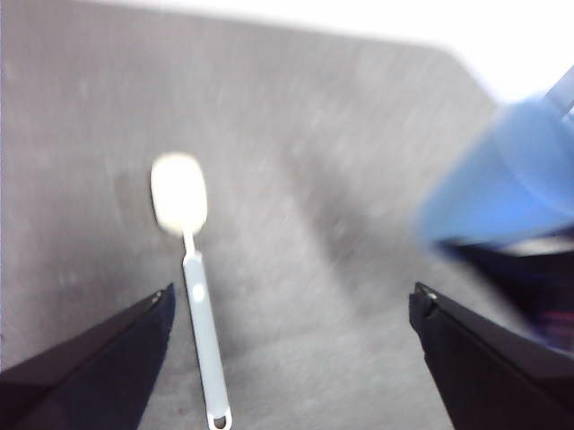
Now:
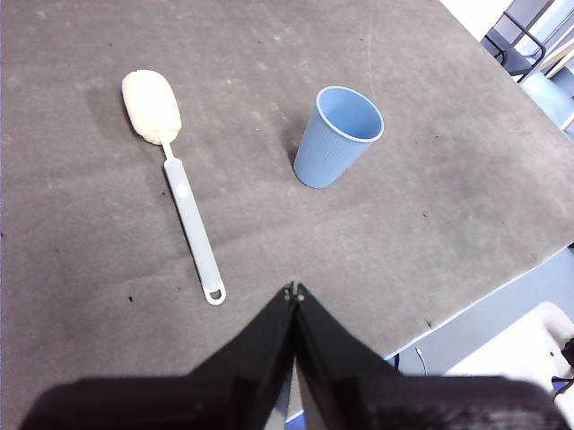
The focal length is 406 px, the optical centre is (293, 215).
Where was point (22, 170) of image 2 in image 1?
[35, 261]
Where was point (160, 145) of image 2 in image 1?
[181, 238]
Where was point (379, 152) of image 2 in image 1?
[414, 249]
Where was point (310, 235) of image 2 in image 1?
[333, 348]
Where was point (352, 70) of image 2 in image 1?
[389, 155]
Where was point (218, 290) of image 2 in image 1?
[223, 417]
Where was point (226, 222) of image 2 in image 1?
[242, 329]
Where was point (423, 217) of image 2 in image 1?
hidden
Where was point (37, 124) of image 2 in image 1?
[59, 209]
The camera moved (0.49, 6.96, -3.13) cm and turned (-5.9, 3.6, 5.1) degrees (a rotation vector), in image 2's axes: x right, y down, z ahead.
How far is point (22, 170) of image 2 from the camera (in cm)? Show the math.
In image 1: (35, 261)
Lens distortion: small
With the camera's turn undone = (35, 261) rotated by (5.9, -3.6, -5.1) degrees = (4, 245)
Shift in y = 245 - 170 = 75 px
Pixels from centre = 245 - 215 = 30 px
Depth = (focal length × move down - pixels from centre × move ahead) / shift = (406 × 6.96 - 30 × (-3.13)) / 75 = (2825.76 - (-93.9)) / 75 = 2919.66 / 75 = 38.9 cm
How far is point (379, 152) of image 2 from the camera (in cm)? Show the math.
In image 1: (414, 249)
Lens distortion: small
With the camera's turn undone = (414, 249) rotated by (5.9, -3.6, -5.1) degrees = (387, 197)
Shift in y = 197 - 152 = 45 px
Pixels from centre = 197 - 215 = -18 px
Depth = (focal length × move down - pixels from centre × move ahead) / shift = (406 × 6.96 - (-18) × (-3.13)) / 45 = (2825.76 - 56.34) / 45 = 2769.42 / 45 = 61.5 cm
